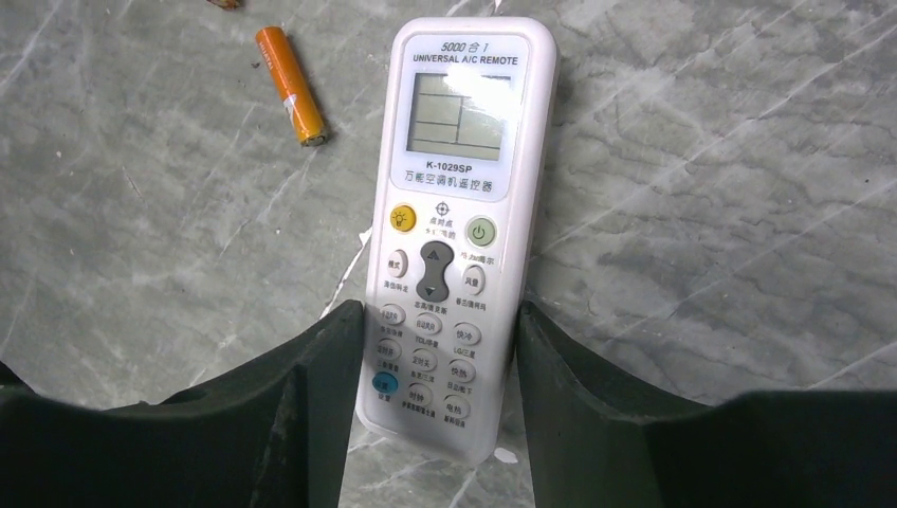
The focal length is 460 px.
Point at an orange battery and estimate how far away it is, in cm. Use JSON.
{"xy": [307, 121], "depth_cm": 15.9}
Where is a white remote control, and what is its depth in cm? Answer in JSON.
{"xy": [475, 64], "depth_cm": 12.5}
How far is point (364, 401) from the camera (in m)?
0.148
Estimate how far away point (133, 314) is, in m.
0.205
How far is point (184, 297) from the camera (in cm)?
19.5
